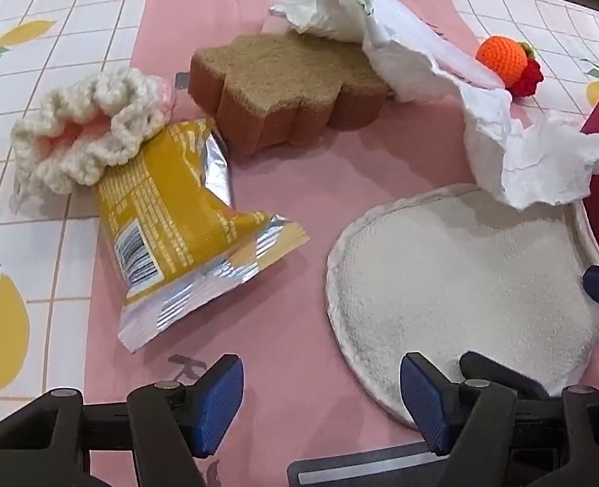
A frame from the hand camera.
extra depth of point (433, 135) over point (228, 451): 11.7 centimeters
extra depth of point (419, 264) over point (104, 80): 4.5 centimeters
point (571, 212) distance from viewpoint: 22.6 centimeters
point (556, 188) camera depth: 21.5 centimeters
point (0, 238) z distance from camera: 21.6 centimeters
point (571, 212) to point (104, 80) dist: 24.3 centimeters
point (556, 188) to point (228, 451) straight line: 19.9 centimeters
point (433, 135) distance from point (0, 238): 26.5 centimeters
